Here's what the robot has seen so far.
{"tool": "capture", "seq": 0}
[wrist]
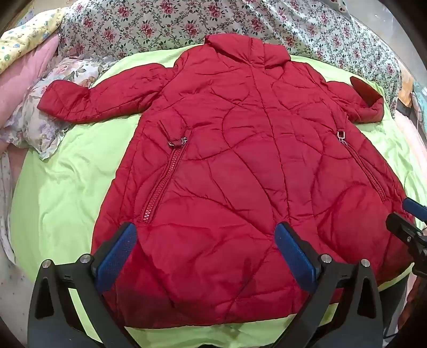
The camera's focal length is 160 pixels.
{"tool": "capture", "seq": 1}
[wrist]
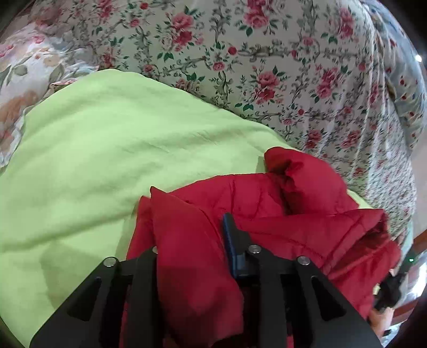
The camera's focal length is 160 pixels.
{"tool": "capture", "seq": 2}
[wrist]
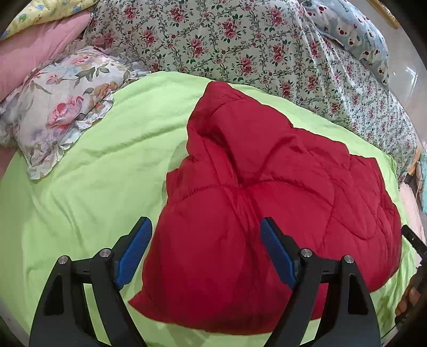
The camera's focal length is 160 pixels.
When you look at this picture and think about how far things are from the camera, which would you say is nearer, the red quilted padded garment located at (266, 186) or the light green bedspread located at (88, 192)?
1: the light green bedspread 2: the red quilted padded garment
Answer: 2
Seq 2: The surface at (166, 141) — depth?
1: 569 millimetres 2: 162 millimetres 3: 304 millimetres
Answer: 3
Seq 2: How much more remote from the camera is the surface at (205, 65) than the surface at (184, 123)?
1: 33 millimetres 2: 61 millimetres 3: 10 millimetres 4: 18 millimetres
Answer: 2
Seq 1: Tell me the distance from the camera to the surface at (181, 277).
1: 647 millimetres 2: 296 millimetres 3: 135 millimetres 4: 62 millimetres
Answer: 4
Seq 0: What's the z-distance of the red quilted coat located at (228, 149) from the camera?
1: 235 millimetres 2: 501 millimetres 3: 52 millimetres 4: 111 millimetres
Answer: 1
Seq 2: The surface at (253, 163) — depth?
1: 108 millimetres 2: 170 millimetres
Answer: 2
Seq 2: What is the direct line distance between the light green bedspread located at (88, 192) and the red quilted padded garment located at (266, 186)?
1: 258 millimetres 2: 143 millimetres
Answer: 1
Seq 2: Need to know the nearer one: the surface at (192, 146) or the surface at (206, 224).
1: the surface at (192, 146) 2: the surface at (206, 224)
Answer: 2
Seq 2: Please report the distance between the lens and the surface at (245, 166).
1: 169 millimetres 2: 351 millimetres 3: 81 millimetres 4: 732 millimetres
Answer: 1
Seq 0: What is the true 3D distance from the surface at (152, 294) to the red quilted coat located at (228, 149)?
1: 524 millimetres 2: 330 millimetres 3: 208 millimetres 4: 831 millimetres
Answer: 3
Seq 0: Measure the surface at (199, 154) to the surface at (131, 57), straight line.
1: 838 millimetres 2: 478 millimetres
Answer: 2
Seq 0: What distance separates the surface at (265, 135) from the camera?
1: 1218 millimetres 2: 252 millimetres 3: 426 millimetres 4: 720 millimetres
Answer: 2
